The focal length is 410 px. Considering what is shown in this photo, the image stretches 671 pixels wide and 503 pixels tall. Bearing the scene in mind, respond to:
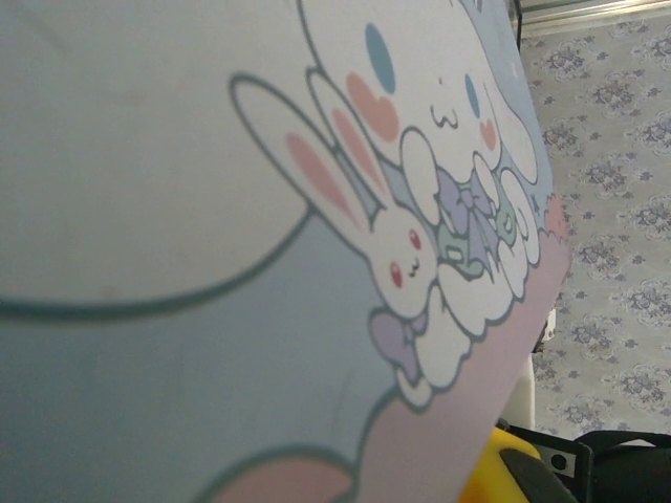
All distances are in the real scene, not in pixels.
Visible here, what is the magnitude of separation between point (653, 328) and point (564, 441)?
1.627ft

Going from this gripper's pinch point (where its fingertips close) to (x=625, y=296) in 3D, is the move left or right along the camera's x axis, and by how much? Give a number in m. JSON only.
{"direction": "right", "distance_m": 0.394}

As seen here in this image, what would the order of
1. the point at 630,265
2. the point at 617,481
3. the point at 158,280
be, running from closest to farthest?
the point at 158,280 → the point at 617,481 → the point at 630,265

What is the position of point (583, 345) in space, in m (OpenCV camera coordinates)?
(0.349, 0.134, 0.585)

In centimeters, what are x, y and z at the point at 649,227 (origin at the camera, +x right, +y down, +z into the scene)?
(42.1, -3.3, 55.5)

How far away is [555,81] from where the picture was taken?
618 millimetres

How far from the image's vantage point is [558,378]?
23.56 inches

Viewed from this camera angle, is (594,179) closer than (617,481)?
No

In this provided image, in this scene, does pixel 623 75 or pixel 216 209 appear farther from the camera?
pixel 623 75

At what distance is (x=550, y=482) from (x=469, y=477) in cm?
1.1

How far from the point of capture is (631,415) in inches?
21.85

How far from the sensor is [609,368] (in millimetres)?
569

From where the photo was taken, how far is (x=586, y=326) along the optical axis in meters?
0.58

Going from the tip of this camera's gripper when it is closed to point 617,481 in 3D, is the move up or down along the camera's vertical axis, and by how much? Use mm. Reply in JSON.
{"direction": "down", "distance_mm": 81}

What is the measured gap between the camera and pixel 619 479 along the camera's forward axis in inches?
8.11

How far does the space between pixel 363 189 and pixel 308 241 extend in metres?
0.01

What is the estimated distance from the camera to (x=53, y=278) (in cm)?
3.2

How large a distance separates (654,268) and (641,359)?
0.411 ft

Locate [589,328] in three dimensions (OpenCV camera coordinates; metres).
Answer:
(0.356, 0.109, 0.583)

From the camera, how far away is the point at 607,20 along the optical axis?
0.58 meters

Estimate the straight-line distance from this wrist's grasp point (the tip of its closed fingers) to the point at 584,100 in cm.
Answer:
67.1

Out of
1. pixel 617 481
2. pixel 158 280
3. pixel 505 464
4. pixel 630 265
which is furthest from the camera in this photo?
pixel 630 265

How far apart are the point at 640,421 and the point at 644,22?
0.55m

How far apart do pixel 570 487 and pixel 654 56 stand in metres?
0.64

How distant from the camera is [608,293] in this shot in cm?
57.4

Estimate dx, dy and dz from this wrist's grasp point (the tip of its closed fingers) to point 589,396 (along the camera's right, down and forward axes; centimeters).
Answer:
(35.3, 17.1, 48.6)

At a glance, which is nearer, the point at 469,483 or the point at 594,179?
the point at 469,483
